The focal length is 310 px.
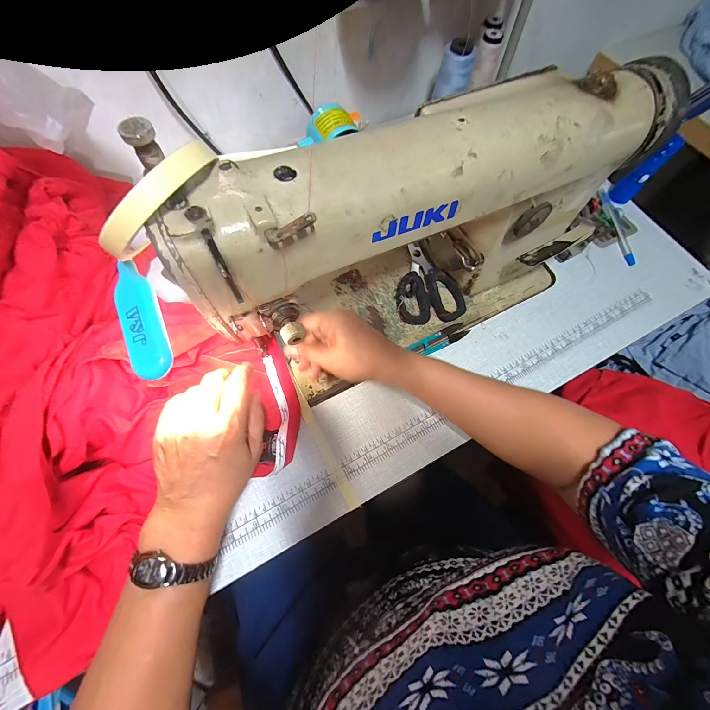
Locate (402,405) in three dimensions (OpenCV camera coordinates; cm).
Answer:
(5.6, 6.0, 36.3)

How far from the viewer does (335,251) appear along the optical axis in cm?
22.5

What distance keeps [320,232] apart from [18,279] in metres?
0.305

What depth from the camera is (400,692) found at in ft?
0.630

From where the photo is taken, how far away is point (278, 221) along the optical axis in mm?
186

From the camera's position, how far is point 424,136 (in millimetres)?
222

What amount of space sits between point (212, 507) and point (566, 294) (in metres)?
0.491

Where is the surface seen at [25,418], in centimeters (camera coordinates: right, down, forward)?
(-24.4, 4.7, 22.9)

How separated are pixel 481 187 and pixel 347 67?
38.5 cm

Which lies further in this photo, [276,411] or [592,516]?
[276,411]

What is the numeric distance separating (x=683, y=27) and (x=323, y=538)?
1.282 metres

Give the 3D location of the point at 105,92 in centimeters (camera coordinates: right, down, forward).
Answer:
(-29.4, -30.9, 36.4)

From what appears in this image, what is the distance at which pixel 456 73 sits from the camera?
46.9cm

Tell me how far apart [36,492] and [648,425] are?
0.691 m

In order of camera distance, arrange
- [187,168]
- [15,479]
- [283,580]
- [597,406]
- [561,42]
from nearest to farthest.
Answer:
[187,168]
[15,479]
[283,580]
[597,406]
[561,42]

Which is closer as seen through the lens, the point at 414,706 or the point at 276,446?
the point at 414,706

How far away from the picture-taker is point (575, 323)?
417mm

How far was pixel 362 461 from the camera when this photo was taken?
337mm

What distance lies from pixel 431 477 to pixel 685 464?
32.6 cm

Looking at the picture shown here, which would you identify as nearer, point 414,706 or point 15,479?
point 414,706

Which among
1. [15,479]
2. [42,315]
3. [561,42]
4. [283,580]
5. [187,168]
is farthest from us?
[561,42]

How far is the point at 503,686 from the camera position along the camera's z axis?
195mm

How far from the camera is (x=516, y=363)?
1.277ft
